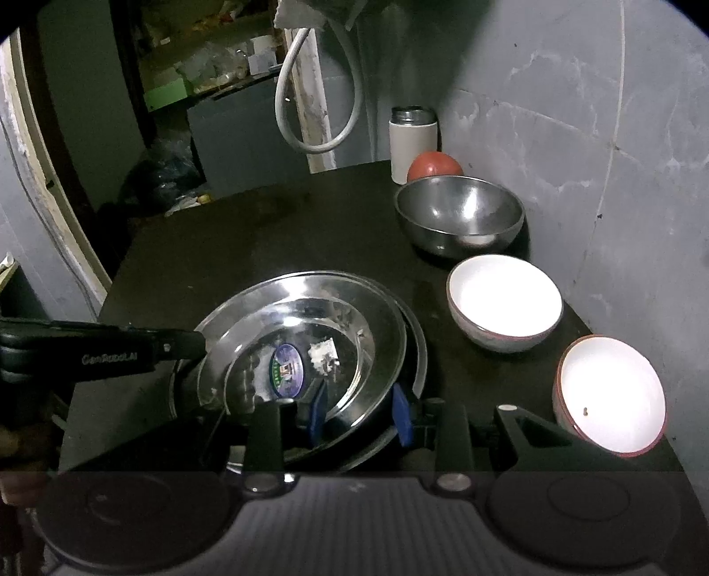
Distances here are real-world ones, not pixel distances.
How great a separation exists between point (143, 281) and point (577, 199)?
1.561 feet

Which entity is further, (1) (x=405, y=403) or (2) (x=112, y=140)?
(2) (x=112, y=140)

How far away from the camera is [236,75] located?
1392 mm

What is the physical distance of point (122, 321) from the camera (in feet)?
0.995

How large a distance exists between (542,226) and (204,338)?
300mm

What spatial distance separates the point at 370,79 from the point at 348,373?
64.4cm

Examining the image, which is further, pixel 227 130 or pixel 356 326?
pixel 227 130

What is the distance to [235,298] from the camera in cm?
23.1

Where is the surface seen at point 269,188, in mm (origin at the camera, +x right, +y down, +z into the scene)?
(-143, -190, 489)

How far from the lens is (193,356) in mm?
193

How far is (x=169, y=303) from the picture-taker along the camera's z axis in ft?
1.029

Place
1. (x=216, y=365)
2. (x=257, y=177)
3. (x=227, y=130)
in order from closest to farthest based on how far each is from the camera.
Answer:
(x=216, y=365) → (x=227, y=130) → (x=257, y=177)

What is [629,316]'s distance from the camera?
18.8cm

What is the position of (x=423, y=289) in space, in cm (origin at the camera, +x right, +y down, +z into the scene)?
(5.7, -1.6, 28.7)

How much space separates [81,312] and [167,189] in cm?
84.4

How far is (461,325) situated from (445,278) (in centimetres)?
8.7

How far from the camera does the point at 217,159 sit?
96.3cm

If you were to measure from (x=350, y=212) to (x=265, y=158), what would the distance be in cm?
77.9

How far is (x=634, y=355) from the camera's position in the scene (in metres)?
0.164

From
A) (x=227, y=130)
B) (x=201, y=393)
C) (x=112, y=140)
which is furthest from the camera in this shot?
(x=112, y=140)

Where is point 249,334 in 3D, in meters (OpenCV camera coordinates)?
(-0.078, 0.019, 0.226)

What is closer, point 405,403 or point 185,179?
point 405,403

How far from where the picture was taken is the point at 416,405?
0.104 m
